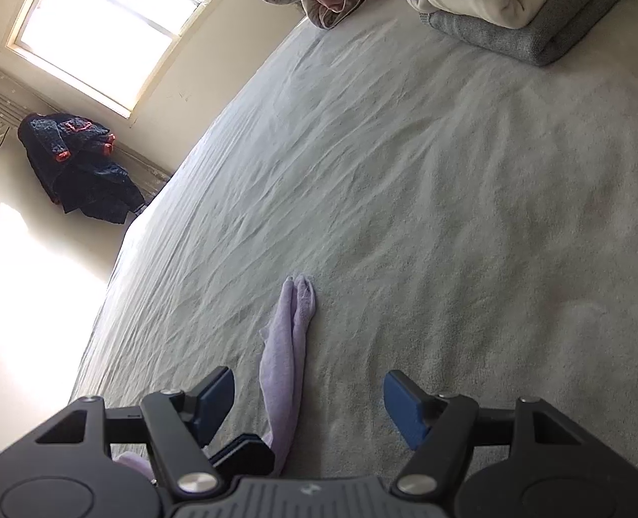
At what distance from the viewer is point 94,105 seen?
2308 mm

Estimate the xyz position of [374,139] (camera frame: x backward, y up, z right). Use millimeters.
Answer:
(-330, 110, 51)

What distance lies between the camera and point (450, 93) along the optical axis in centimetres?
27.9

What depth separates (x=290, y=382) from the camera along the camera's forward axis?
0.23m

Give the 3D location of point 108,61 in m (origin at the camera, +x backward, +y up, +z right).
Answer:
(-2.193, 1.506, -1.544)

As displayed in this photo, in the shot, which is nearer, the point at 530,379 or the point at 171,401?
the point at 171,401

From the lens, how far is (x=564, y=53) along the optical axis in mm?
192

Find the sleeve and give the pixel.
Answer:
(290, 349)

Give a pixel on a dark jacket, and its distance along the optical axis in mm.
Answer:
(78, 167), 2188 mm

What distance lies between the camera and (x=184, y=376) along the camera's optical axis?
0.40 m

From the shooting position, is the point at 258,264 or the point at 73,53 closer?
the point at 258,264

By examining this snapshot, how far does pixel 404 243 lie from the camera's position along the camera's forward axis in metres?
0.23

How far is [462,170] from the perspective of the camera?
0.22 metres

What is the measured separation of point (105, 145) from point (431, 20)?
259.4 centimetres

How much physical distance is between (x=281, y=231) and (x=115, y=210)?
2448 mm

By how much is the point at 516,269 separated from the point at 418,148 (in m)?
0.15

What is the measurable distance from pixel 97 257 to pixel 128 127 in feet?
3.33

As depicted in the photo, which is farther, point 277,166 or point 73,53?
point 73,53

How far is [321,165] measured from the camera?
1.280 feet

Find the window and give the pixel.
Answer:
(114,26)
